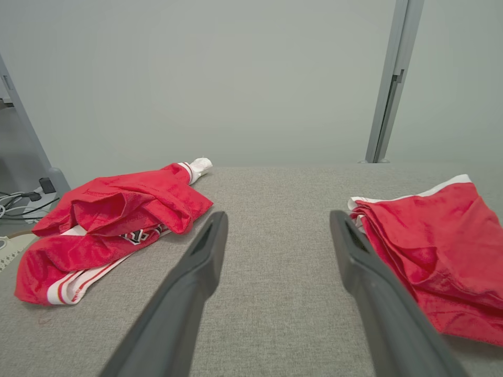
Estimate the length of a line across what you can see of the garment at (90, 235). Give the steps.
Real span ≈ 29.6 cm
Edges: (16, 284), (208, 160)
Span in the image = sqrt((208 - 16)^2 + (284 - 160)^2) = 229 px
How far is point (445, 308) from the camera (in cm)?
18.4
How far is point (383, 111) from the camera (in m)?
0.745
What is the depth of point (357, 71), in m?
0.677
